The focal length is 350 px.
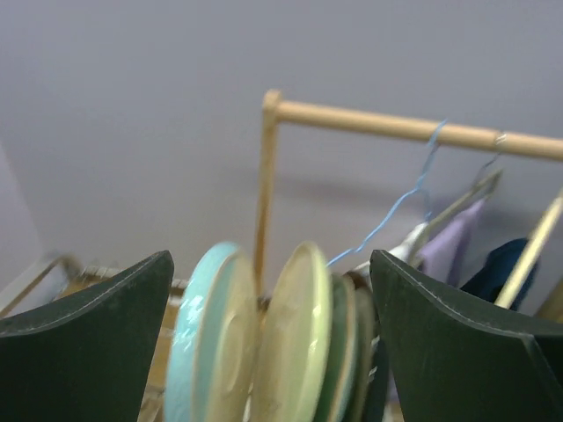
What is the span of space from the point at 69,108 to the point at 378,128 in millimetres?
601

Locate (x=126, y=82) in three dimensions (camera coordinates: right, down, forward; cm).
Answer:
(-29.0, -24.0, 62.9)

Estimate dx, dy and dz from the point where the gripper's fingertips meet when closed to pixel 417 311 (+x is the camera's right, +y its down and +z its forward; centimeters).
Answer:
(4.4, 0.8, -5.2)

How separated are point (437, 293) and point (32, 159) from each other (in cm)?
90.4

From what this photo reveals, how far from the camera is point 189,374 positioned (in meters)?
0.21

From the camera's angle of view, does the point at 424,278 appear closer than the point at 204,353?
Yes

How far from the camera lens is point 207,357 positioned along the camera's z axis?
22.7 centimetres

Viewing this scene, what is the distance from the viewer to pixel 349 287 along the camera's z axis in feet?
0.91

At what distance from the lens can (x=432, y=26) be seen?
0.51 m

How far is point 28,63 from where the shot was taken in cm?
63.6

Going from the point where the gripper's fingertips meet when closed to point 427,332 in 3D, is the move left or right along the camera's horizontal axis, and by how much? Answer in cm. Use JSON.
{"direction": "right", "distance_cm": 4.4}

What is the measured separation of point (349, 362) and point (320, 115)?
0.31 meters

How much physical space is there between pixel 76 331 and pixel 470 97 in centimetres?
62.3

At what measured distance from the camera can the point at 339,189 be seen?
0.68 meters

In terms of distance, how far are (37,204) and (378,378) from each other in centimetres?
86.8

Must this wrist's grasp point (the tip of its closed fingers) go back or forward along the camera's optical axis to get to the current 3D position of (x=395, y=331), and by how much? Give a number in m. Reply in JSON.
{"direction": "back", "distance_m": 0.033}

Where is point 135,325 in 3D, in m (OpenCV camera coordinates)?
(-0.049, 0.037, 0.112)

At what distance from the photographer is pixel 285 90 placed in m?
0.59

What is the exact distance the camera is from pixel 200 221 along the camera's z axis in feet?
2.56

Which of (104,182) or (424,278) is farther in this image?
(104,182)

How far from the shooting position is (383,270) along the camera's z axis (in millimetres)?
131

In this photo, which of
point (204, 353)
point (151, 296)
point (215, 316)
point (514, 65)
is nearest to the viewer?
point (151, 296)

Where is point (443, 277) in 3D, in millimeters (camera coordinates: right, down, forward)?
(224, 91, 481)

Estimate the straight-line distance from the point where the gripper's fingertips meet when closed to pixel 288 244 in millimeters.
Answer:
628

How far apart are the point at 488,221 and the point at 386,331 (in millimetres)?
624

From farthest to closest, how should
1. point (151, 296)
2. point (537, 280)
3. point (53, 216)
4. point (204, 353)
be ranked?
point (53, 216)
point (537, 280)
point (204, 353)
point (151, 296)
